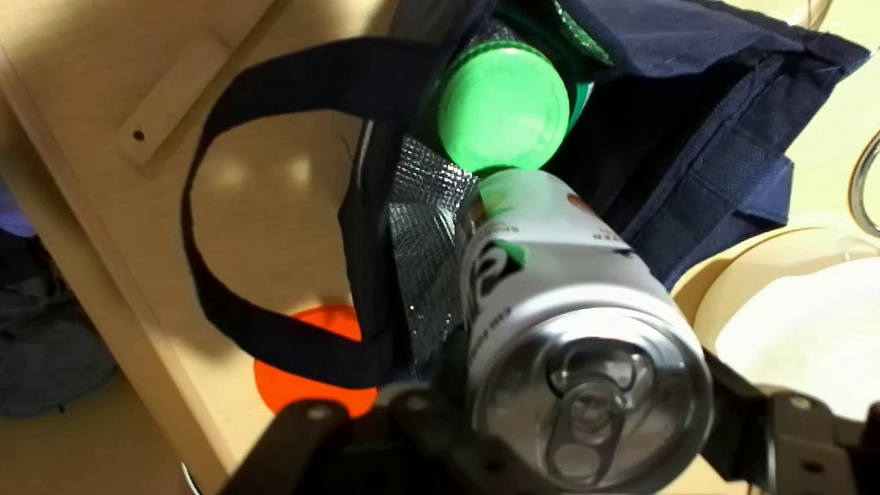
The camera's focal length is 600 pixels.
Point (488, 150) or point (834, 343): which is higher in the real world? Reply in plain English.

Of point (488, 150) and point (834, 343), point (488, 150) is higher.

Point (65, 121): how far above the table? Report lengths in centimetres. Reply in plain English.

Point (65, 121) is 0.0 centimetres above the table.

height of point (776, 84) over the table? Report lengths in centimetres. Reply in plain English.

Point (776, 84) is 22.7 centimetres above the table.

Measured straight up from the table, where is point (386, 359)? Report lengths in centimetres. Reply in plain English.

Relative to the table, the height of point (386, 359) is 24.4 centimetres.

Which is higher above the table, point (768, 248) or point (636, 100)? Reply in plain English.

The one that's higher is point (636, 100).

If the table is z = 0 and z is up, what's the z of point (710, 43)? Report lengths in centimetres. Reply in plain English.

Relative to the table, the height of point (710, 43) is 21.7 centimetres.

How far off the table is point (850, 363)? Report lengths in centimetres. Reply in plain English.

Relative to the table, the height of point (850, 363) is 10.6 centimetres.

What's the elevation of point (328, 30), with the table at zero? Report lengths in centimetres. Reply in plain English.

Measured up from the table, point (328, 30) is at 0.0 centimetres.

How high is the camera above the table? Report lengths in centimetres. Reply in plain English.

The camera is 45.7 centimetres above the table.

